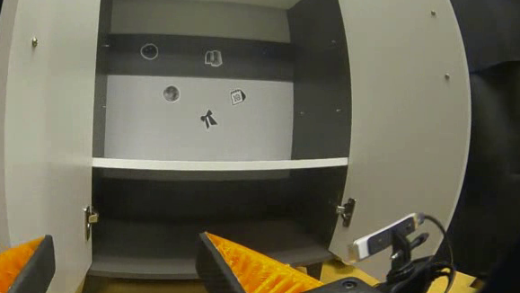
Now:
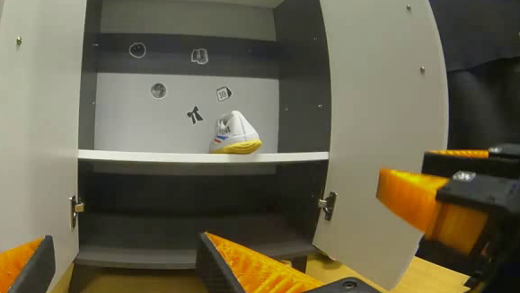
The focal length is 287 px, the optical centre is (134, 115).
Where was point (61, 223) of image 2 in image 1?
[75, 234]
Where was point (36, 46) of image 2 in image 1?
[51, 47]
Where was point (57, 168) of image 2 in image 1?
[71, 176]
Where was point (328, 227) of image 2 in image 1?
[345, 234]
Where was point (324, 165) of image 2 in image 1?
[343, 171]
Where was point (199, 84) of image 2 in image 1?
[213, 88]
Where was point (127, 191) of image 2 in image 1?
[139, 198]
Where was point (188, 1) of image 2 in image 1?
[201, 1]
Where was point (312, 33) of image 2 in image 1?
[329, 36]
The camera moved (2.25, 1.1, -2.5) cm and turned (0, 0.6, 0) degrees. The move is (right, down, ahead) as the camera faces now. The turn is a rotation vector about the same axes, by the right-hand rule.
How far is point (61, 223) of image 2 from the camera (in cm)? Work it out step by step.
Match in image 1: (75, 234)
Lens distortion: too large to triangulate
Estimated depth ≈ 37.7 cm
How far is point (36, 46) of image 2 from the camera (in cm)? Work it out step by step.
Match in image 1: (51, 47)
Lens distortion: too large to triangulate
Estimated depth ≈ 31.1 cm
